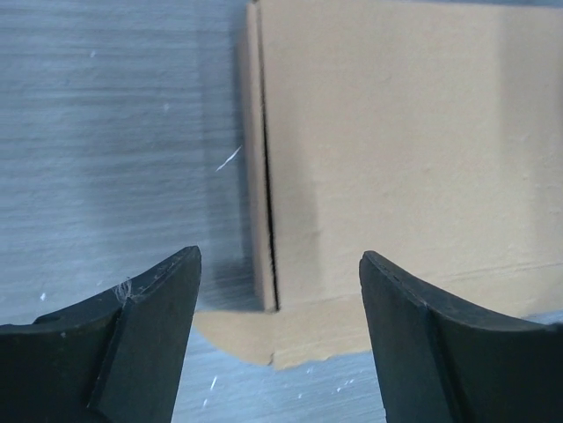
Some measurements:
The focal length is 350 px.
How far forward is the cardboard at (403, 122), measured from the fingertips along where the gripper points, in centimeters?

about 9.7 centimeters

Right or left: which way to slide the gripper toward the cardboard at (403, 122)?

right

